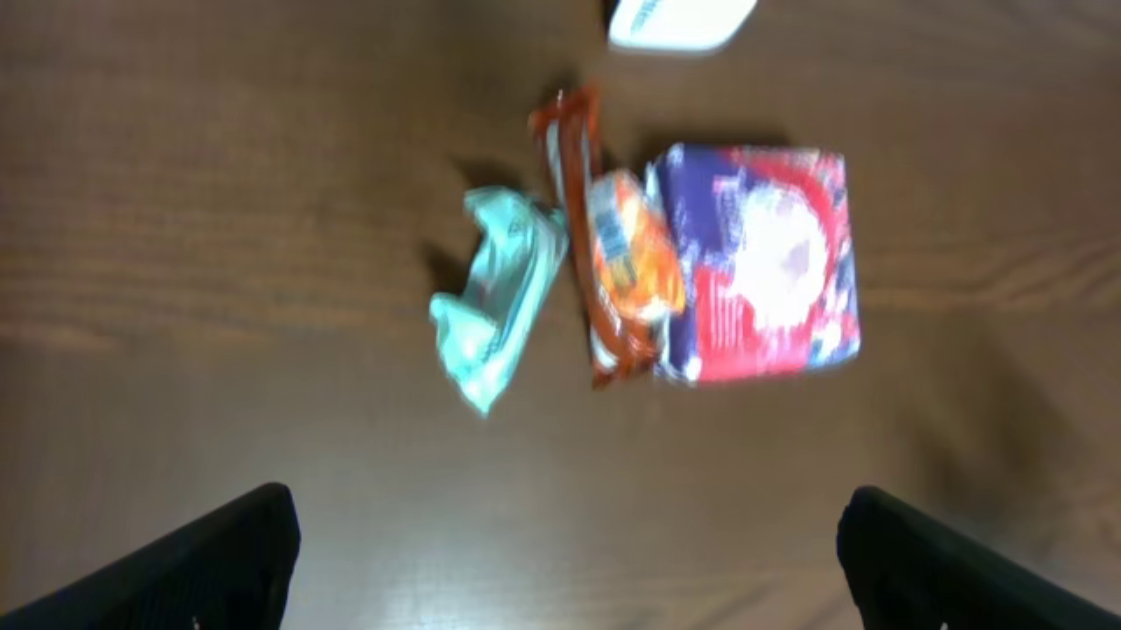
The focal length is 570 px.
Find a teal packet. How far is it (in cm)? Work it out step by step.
Pixel: (484, 317)
Endpoints: (450, 375), (527, 198)
Apparent size = sqrt((527 - 450)^2 + (375 - 198)^2) = 193 px
Real size: about 10.1 cm
Distance = focal length * real size / apparent size = 570 * 10.1 / 193 = 29.8 cm
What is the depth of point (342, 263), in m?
0.317
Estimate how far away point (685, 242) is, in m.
0.313
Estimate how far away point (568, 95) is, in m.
0.361
